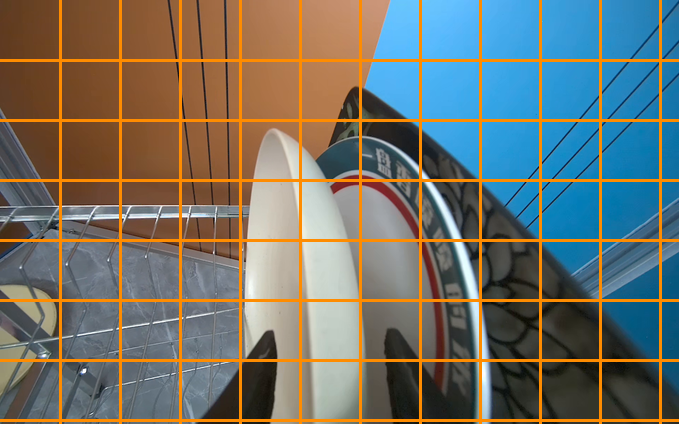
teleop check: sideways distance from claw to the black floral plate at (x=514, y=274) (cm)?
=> 6.0 centimeters to the right
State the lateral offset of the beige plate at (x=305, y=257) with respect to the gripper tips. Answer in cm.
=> 0.6 centimeters to the left
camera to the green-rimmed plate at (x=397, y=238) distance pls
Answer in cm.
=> 11.8 centimeters
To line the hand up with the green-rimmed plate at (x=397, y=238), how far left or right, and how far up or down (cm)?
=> 3.4 centimeters to the right, 2.0 centimeters up
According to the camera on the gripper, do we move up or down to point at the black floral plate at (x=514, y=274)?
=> Up
